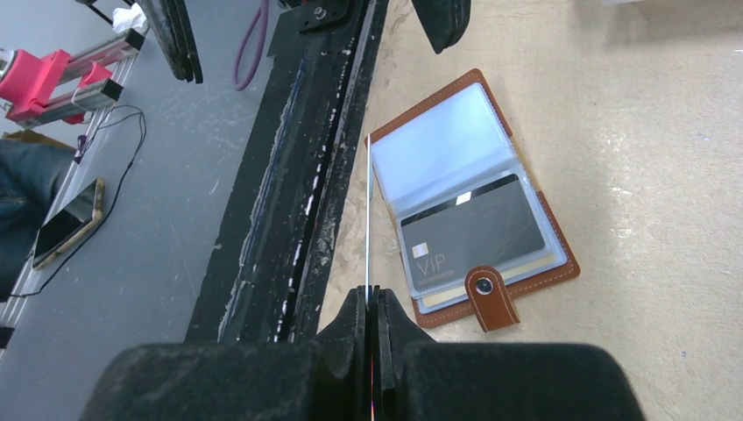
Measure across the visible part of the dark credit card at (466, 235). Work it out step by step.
Physical size: about 8.5 cm
Endpoints: (408, 259), (531, 209)
Size in pixels = sqrt((531 - 408)^2 + (259 - 209)^2) = 133 px
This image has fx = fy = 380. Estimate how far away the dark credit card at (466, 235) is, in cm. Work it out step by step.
Distance = focal length * physical size / size in pixels = 380 * 8.5 / 133 = 24.3 cm
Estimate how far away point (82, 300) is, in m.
0.48
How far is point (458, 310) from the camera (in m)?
0.24
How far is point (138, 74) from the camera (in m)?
0.65
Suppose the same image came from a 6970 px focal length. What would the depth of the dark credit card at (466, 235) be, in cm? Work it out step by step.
Distance = focal length * physical size / size in pixels = 6970 * 8.5 / 133 = 445.5 cm
